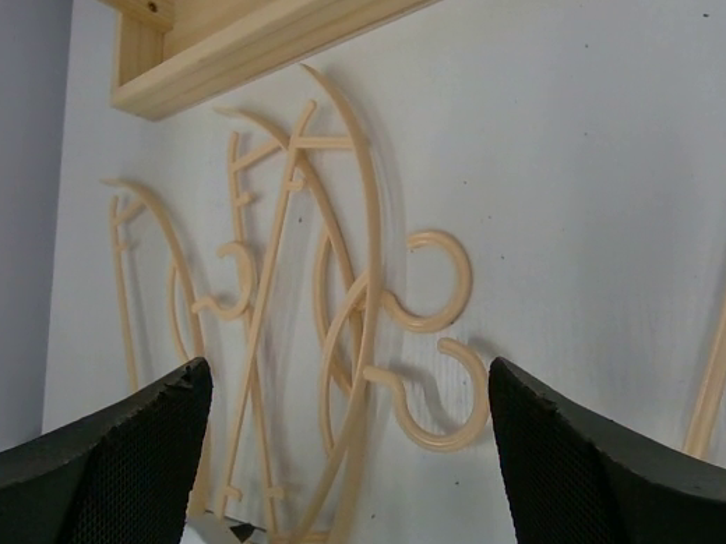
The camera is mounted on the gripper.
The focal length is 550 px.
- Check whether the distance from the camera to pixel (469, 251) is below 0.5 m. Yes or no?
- yes
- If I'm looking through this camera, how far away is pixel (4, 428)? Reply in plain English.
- Around 0.732 m.
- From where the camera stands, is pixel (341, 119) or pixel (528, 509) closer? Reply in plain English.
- Pixel (528, 509) is closer.
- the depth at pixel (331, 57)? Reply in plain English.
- I'd say 0.430 m.
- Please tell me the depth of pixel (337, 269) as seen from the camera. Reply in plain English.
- 0.401 m, roughly.
